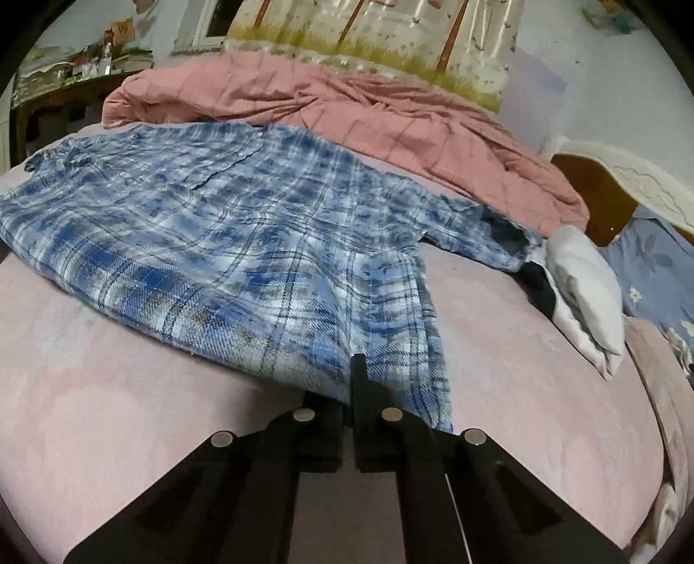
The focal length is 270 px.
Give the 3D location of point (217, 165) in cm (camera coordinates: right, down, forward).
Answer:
(-18.9, -18.7, 32.7)

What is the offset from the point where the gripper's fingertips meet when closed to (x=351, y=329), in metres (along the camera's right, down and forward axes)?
(0.002, -0.014, 0.037)

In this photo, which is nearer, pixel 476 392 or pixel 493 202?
pixel 476 392

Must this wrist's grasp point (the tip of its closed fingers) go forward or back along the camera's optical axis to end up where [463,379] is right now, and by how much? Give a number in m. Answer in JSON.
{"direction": "forward", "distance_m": 0.035}

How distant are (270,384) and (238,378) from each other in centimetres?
1.6

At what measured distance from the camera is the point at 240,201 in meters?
0.266

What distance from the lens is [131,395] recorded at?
9.0cm

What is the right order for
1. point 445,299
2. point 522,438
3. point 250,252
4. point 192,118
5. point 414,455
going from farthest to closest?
1. point 192,118
2. point 445,299
3. point 250,252
4. point 522,438
5. point 414,455

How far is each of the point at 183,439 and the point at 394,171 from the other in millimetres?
581

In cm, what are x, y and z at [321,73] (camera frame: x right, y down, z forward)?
(-8.1, -72.7, 65.9)

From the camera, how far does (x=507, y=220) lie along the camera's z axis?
35.7 centimetres

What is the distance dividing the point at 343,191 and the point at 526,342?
306 millimetres

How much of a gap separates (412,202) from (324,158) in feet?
0.621

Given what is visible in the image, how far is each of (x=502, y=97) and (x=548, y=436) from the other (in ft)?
4.613

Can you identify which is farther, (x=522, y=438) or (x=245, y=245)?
(x=245, y=245)

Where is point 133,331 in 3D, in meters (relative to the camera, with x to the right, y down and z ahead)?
(-0.120, 0.021, 0.115)

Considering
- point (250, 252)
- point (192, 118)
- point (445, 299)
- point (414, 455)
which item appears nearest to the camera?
point (414, 455)

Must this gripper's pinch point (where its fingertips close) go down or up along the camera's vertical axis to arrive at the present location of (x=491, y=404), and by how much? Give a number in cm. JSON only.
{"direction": "down", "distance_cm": 3.9}

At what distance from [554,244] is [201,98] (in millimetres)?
838

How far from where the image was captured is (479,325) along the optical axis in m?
0.218

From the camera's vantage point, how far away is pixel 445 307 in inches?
8.78

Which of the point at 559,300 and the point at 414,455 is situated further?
the point at 559,300

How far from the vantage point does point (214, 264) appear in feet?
0.580

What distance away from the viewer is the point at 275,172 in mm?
359

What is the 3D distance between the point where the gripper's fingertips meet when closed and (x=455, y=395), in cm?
7.8

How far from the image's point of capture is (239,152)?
389 mm

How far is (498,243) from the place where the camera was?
38.2 cm
